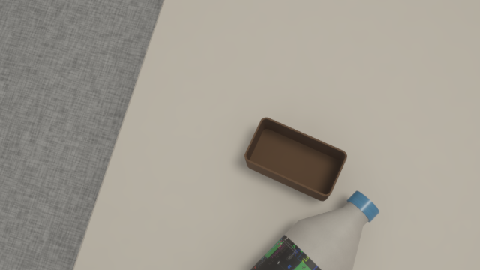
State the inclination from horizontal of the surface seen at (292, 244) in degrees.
42 degrees

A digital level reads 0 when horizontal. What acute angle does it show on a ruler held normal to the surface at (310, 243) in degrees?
70 degrees

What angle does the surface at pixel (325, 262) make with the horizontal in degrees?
14 degrees

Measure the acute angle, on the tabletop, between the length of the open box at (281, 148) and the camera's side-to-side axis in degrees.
25 degrees

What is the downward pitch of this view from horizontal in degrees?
77 degrees

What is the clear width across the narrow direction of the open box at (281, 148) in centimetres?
4.5 centimeters

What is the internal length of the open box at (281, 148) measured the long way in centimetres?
8.9 centimeters

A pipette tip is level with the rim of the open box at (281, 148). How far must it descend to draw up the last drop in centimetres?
4.3 centimeters

